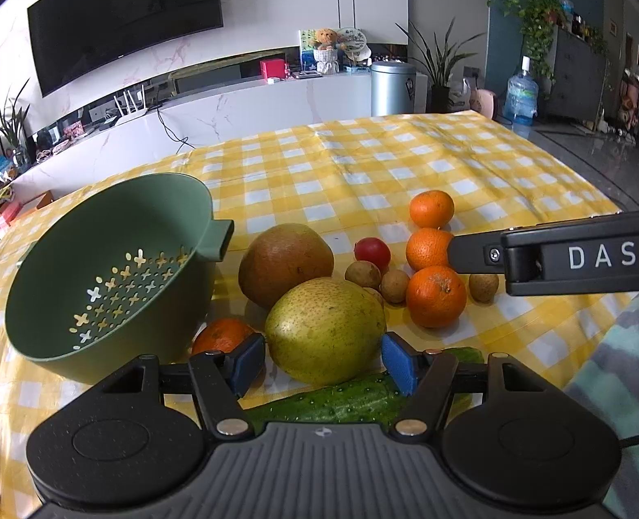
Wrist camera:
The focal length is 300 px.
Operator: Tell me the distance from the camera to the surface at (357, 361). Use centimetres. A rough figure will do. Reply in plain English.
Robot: Maybe 16 centimetres.
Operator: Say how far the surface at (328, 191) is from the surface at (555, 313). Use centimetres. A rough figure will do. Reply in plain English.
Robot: Around 27 centimetres.
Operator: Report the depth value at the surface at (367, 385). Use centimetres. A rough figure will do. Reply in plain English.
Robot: Estimated at 15 centimetres.
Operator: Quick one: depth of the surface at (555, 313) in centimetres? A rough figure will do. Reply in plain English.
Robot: Its depth is about 20 centimetres.
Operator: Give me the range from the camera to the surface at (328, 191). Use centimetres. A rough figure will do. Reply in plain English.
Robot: Depth: 35 centimetres.
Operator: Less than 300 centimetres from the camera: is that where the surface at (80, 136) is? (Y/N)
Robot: Y
